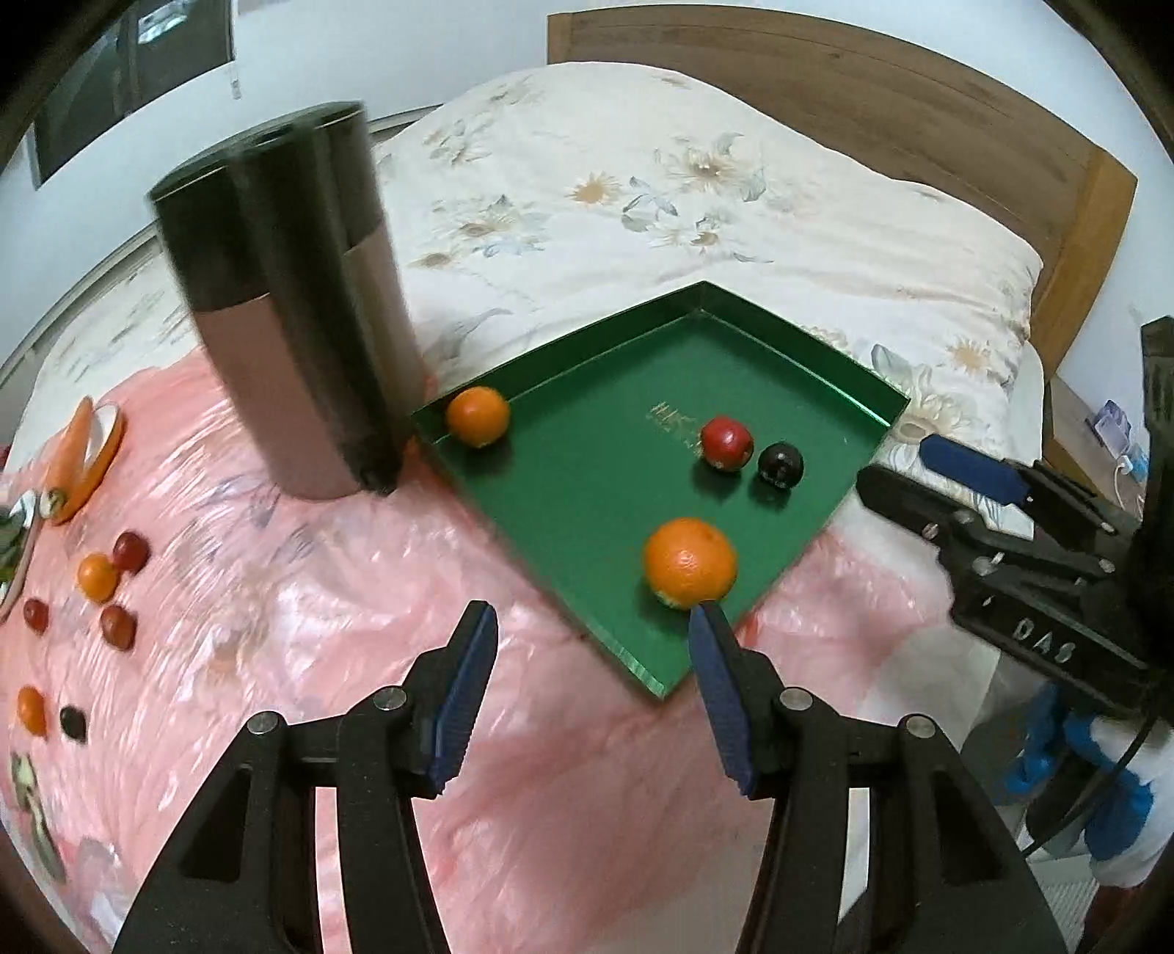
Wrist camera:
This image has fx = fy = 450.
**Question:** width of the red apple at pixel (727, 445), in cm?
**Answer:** 3.3 centimetres.

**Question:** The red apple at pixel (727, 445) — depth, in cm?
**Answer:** 25.3 centimetres.

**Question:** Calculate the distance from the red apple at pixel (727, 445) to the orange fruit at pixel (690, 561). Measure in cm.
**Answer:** 9.2 centimetres.

